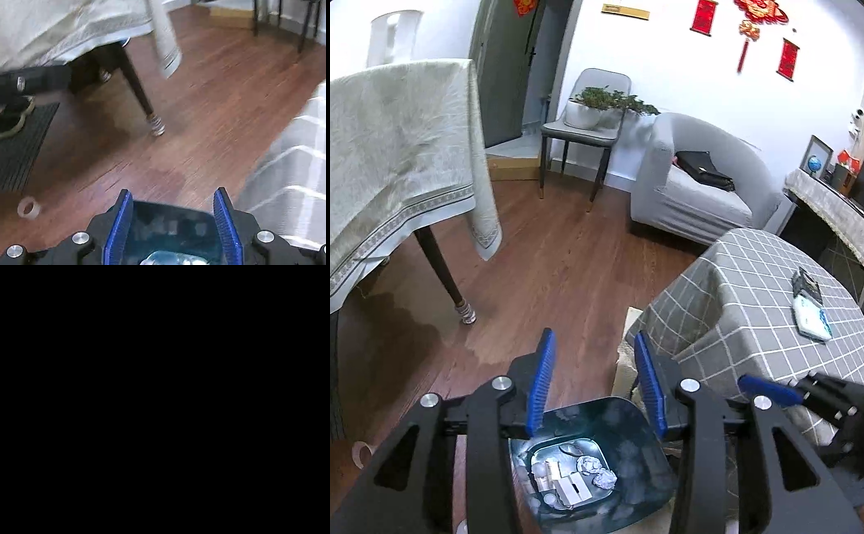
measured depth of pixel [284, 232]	10.8 cm
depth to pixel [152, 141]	87.8 cm
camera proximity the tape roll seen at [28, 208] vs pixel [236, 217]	Pixel [236, 217]
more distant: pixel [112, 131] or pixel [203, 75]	Pixel [203, 75]
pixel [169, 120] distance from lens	94.2 cm
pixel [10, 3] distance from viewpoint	32.2 cm
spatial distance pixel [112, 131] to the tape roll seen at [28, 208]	47.4 cm
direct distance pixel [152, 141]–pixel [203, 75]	48.1 cm
